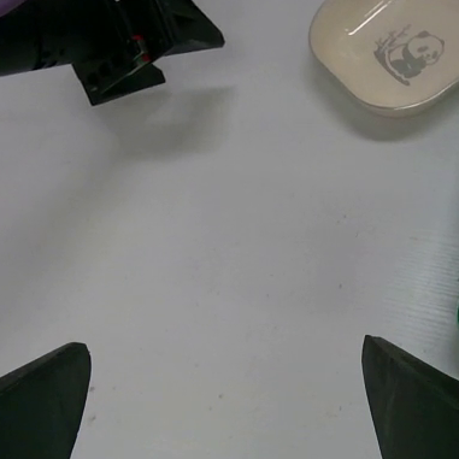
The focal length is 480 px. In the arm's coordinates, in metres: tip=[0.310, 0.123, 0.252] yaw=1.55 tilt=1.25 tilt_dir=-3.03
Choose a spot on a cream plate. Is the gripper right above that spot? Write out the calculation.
Cream plate: pixel (399, 51)
Where the gripper would land: (347, 415)
Gap right in the image ≈ 0.074 m
Gap up in the image ≈ 0.302 m
Image right, in the arm's axes = (cos(yaw), sin(yaw)) = (cos(1.55), sin(1.55)) = (0.021, 1.000)
Image up, in the arm's axes = (-sin(yaw), cos(yaw)) = (-1.000, 0.021)
Move = gap right × image right + gap up × image up = 0.074 × (0.021, 1.000) + 0.302 × (-1.000, 0.021) = (-0.300, 0.080) m
Goal = tip + move = (0.310, 0.123) + (-0.300, 0.080) = (0.010, 0.203) m
Distance to move = √((-0.300)² + 0.080²) = 0.310 m
Lined up (within 0.02 m)? 0.310 ≥ 0.02, so no
